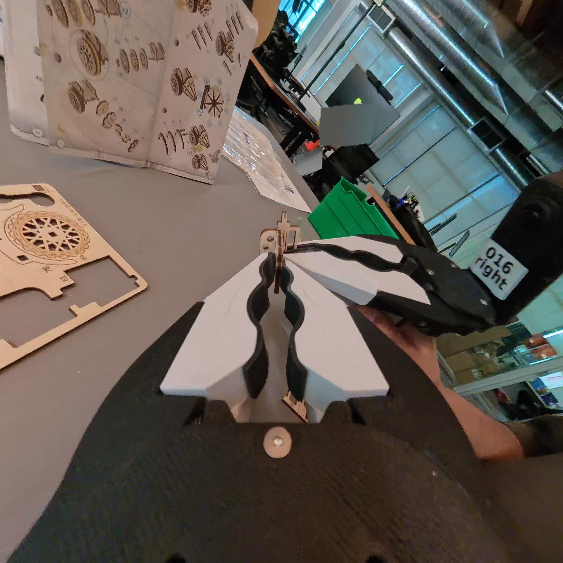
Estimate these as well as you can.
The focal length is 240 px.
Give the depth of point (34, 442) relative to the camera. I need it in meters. The depth is 0.095 meters.
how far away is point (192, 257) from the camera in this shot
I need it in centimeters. It's about 21.1 centimeters away.
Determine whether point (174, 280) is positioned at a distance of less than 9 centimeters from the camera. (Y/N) N.
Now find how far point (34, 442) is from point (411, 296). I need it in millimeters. They're about 200 millimeters apart.
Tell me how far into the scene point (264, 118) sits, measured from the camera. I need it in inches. About 162.3 inches from the camera.
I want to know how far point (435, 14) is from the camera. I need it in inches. Estimated at 147.3 inches.
